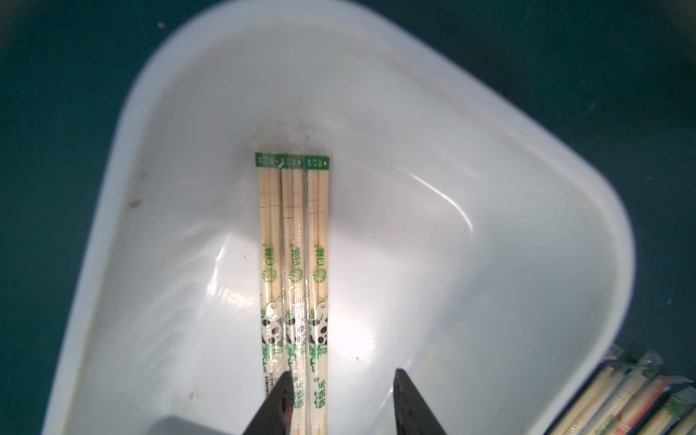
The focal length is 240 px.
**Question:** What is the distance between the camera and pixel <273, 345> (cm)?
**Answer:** 14.5 cm

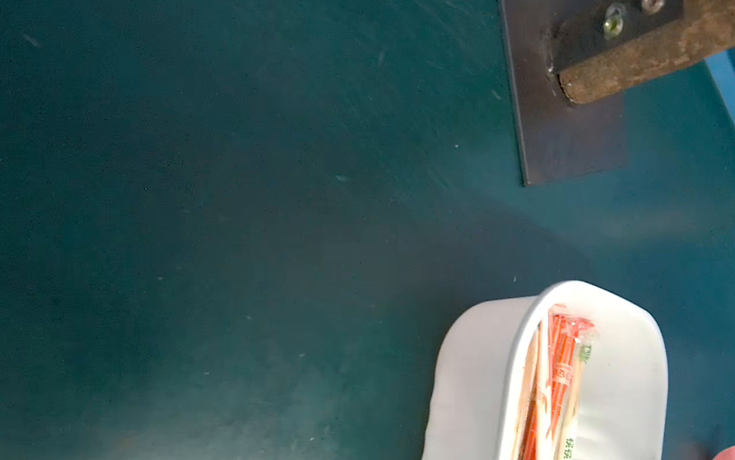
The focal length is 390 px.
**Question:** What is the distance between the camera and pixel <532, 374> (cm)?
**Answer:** 20.4 cm

